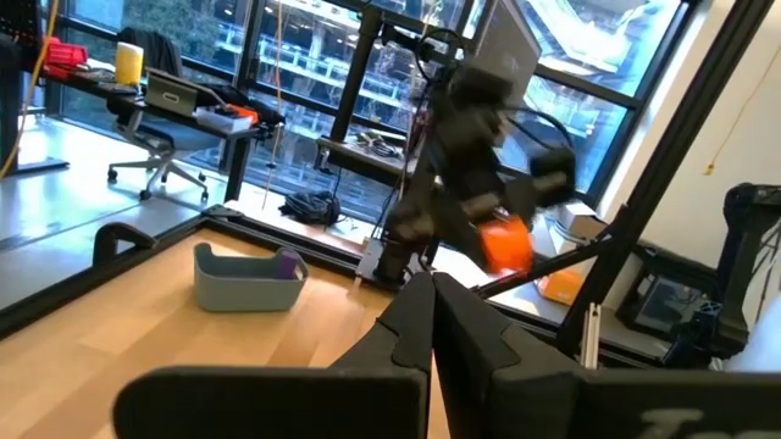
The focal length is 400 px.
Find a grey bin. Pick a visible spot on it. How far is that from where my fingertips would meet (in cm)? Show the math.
Where the fingertips would meet: at (431, 292), depth ≈ 11.0 cm
Grey bin: at (242, 284), depth ≈ 52.7 cm
Ahead = object depth - fingertip depth = 52.7 - 11.0 = 41.7 cm
Right of the fingertips ≈ -21.4 cm
Down from the fingertips ≈ 6.3 cm
Total distance = sqrt(ahead^2 + right^2 + down^2) = sqrt(41.7^2 + (-21.4)^2 + 6.3^2) = 47.3 cm
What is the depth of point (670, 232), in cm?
296.2
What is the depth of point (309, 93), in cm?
336.5
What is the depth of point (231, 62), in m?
3.33
